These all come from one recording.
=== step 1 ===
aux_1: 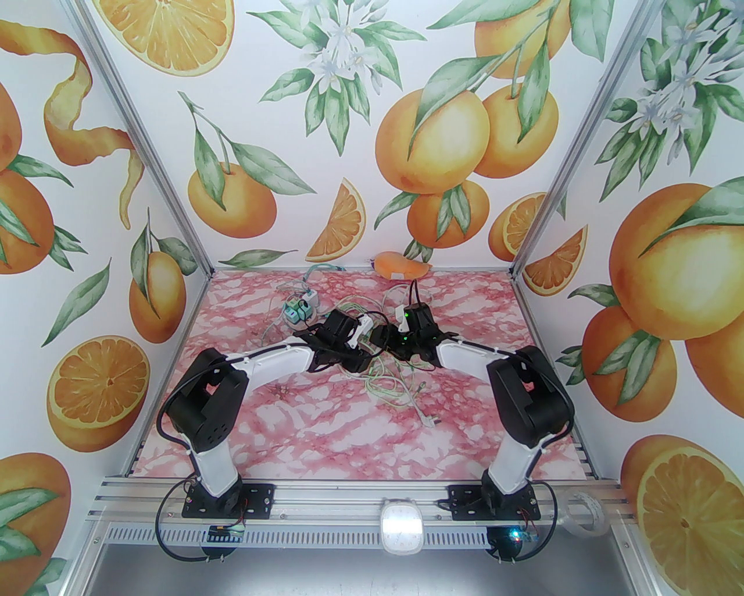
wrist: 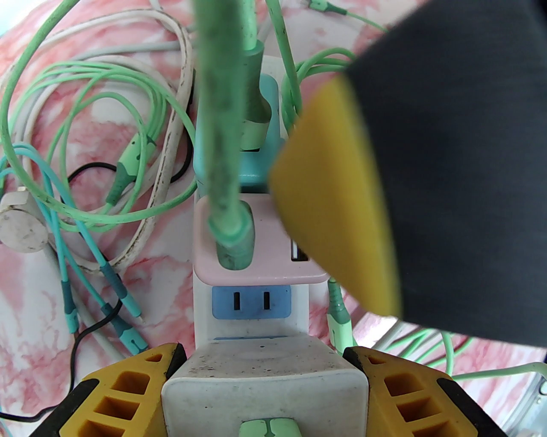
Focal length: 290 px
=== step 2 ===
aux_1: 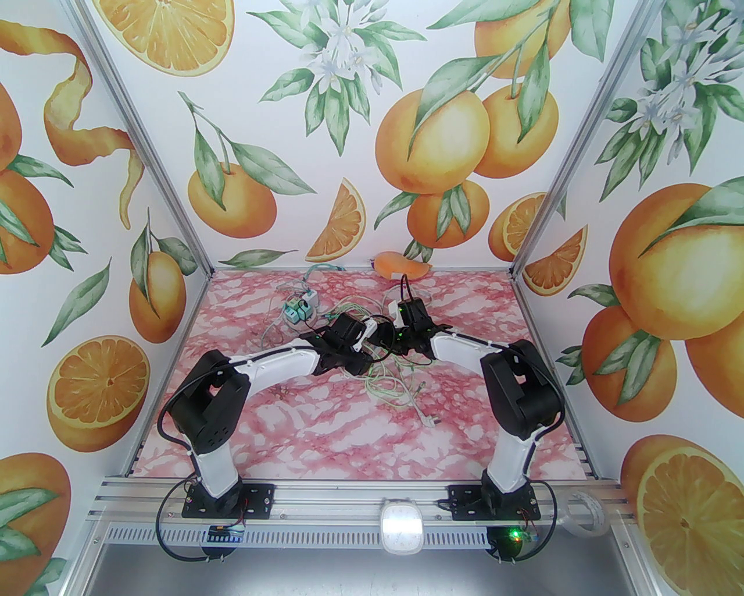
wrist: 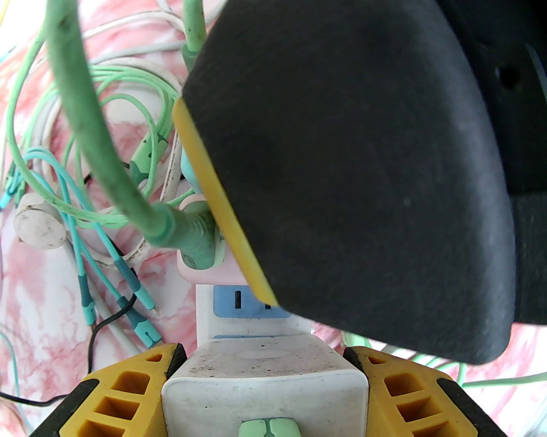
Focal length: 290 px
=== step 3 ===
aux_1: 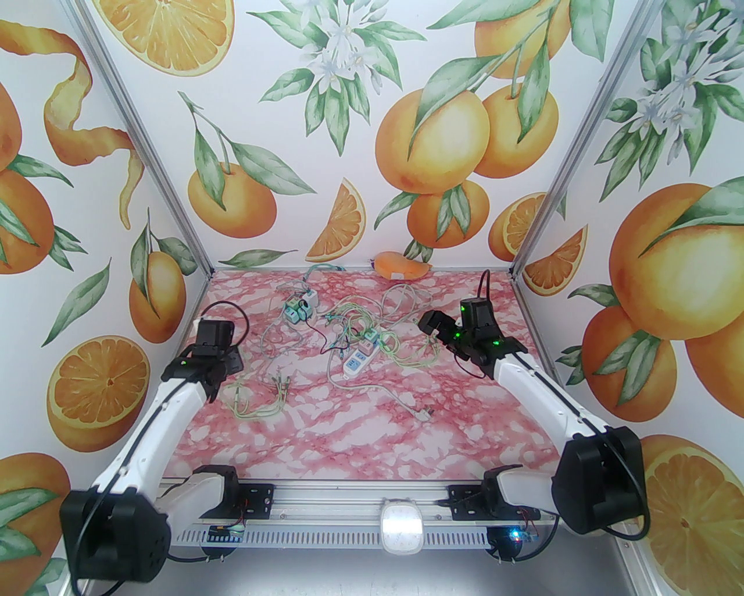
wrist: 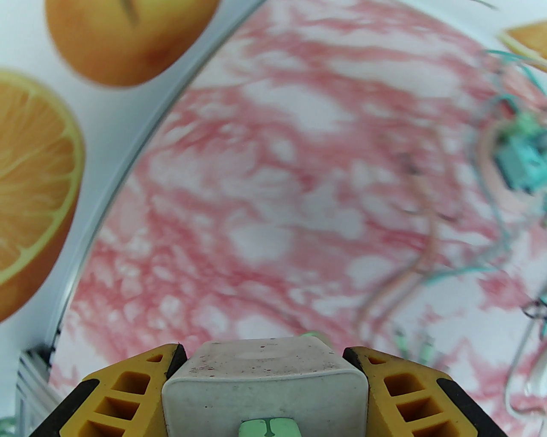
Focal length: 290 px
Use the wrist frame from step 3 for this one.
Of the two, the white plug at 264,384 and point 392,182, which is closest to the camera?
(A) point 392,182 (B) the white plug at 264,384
B
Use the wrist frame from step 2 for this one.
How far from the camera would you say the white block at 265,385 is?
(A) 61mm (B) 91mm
A
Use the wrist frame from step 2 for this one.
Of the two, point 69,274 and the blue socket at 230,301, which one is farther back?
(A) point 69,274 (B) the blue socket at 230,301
A
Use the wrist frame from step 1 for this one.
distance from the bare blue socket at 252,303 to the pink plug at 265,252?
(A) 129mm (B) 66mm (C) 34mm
C
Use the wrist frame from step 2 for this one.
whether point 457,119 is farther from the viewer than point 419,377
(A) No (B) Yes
A
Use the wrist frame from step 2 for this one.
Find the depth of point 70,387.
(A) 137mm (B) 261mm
A
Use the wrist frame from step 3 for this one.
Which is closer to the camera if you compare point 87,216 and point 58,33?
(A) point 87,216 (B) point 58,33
B
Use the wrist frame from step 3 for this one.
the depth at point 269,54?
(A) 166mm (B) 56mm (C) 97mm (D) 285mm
D
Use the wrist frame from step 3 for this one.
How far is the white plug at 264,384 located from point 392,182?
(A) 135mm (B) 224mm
B
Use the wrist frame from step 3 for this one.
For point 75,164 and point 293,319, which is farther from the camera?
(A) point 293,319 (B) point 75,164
B
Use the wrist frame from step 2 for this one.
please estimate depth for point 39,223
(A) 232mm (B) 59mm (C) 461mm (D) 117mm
D
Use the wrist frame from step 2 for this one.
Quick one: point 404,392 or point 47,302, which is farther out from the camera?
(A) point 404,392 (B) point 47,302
B
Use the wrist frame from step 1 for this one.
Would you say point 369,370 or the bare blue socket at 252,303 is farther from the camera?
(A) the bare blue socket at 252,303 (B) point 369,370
A
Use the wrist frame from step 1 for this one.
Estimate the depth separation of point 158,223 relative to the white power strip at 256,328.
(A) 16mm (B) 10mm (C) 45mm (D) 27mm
C
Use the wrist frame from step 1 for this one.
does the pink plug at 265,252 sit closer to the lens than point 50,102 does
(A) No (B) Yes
B
